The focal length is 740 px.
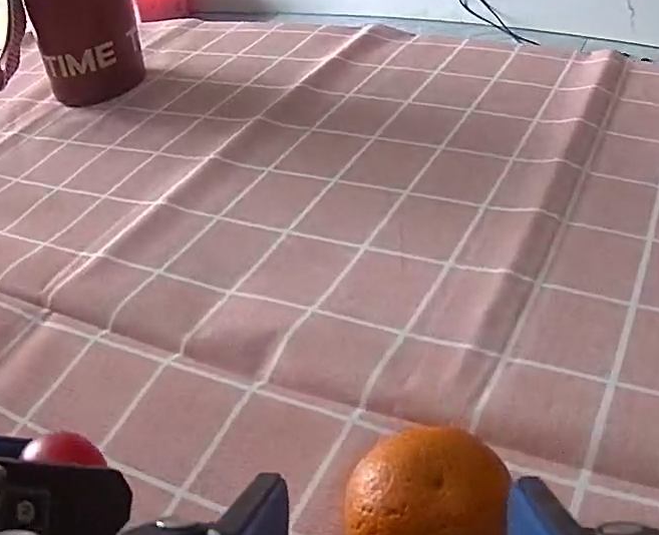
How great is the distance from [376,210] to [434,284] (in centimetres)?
6.1

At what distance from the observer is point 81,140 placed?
45.0 centimetres

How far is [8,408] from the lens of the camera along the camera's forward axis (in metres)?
0.27

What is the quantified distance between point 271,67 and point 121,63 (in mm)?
103

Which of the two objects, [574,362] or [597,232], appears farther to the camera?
[597,232]

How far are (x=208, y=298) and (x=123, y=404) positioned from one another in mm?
61

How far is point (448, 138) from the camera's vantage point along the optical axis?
0.39 metres

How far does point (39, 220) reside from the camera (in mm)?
378

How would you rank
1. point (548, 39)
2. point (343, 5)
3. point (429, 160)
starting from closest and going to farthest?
point (429, 160)
point (548, 39)
point (343, 5)

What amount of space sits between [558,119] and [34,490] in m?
0.34

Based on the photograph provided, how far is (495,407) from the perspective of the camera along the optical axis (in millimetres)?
238

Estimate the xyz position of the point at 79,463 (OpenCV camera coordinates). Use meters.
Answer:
(-0.062, 0.047, 0.172)

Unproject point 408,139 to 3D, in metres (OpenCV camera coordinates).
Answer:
(0.041, -0.068, 0.395)

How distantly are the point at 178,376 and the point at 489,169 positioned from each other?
184 millimetres

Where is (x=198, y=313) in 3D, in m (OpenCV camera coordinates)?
(-0.053, 0.018, 0.298)

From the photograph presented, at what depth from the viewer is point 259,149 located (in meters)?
0.40

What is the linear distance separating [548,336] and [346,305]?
0.08m

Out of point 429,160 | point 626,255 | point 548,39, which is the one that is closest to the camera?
point 626,255

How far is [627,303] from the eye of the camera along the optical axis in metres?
0.27

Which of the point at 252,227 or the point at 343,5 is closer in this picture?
the point at 252,227

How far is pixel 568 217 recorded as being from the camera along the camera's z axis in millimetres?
321

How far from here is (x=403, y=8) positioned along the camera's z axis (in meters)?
1.69

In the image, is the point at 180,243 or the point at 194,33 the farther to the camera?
the point at 194,33
